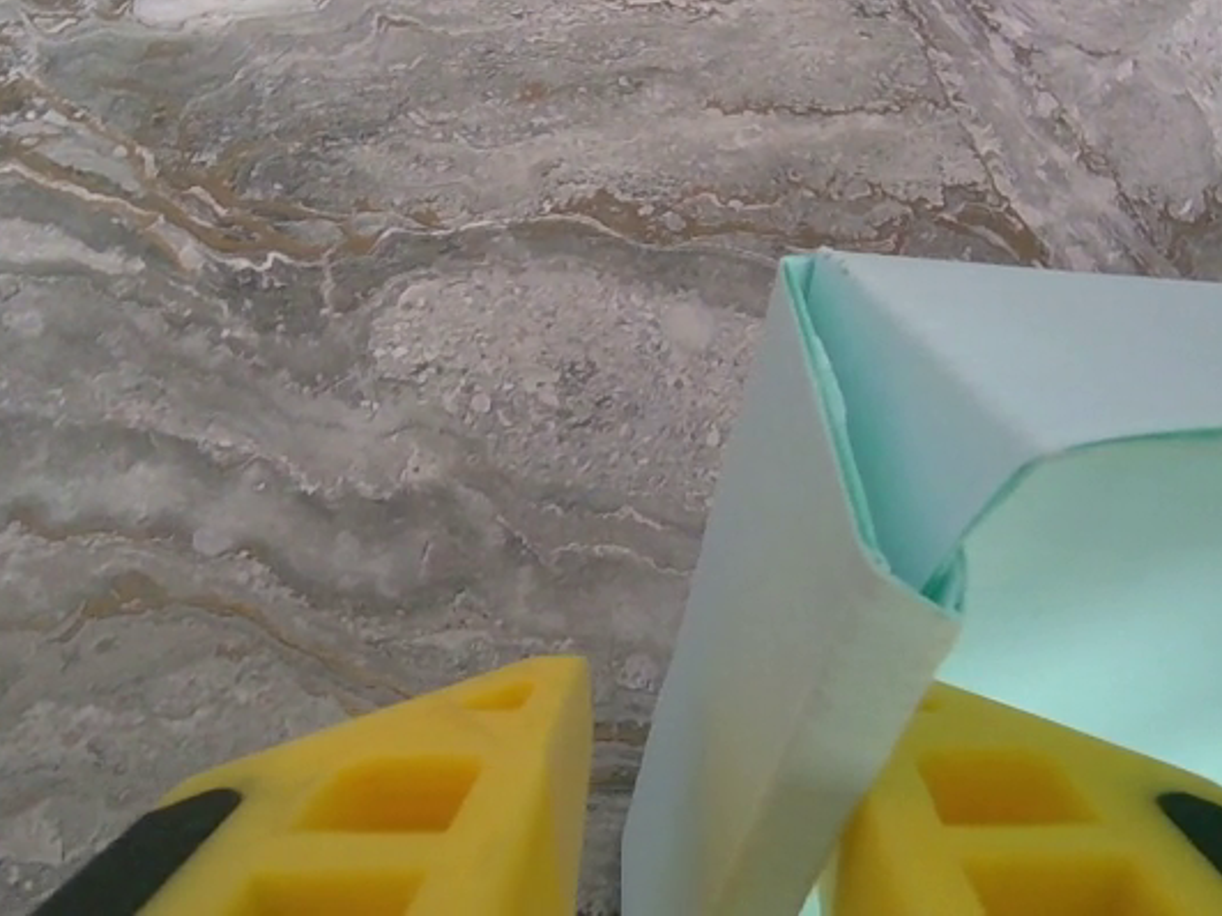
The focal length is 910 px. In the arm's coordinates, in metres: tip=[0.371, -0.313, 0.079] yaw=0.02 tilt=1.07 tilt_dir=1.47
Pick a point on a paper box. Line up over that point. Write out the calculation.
Paper box: at (788, 640)
Going straight down, the gripper lands at: (693, 704)
Gap right in the picture: about 0.002 m
Gap up in the picture: about -0.002 m
Picture right, in the arm's axes = (cos(yaw), sin(yaw)) = (cos(0.02), sin(0.02)) = (1.000, 0.020)
Picture up, in the arm's axes = (-sin(yaw), cos(yaw)) = (-0.020, 1.000)
Move = gap right * picture right + gap up * picture up = 0.002 * (1.000, 0.020) + (-0.002) * (-0.020, 1.000) = (0.002, -0.002) m
Goal = tip + move = (0.371, -0.313) + (0.002, -0.002) = (0.373, -0.315) m
Distance to move = sqrt(0.002^2 + (-0.002)^2) = 0.003 m
Already lined up (within 0.02 m)? 0.003 < 0.02, so yes
